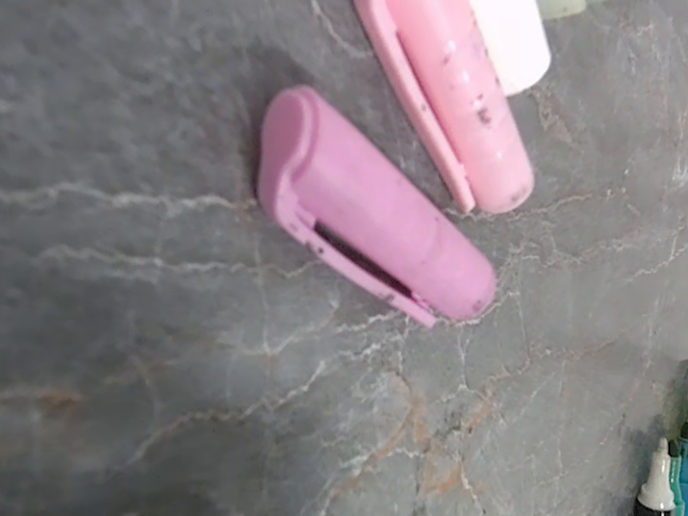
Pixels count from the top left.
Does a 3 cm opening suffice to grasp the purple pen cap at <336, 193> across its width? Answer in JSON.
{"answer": true}

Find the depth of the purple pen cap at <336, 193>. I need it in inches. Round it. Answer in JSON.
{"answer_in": 4}

